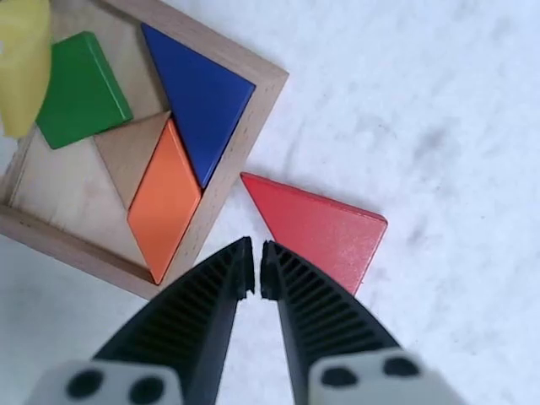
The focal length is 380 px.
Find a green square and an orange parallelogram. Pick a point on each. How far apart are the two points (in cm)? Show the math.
Green square: pixel (79, 88), depth ≈ 15.1 cm
Orange parallelogram: pixel (165, 202), depth ≈ 16.4 cm
Difference in the image plane ≈ 5.5 cm
Depth difference = 16.4 - 15.1 = 1.3 cm
Total distance = √(difference in the image plane² + depth difference²) = √(5.5² + 1.3²) = 5.7 cm
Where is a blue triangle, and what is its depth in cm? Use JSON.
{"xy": [198, 88], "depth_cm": 15.2}
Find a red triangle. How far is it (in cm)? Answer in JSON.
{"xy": [325, 229], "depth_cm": 17.3}
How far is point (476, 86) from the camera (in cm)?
16.3
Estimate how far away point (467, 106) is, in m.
0.165
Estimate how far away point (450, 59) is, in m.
0.160
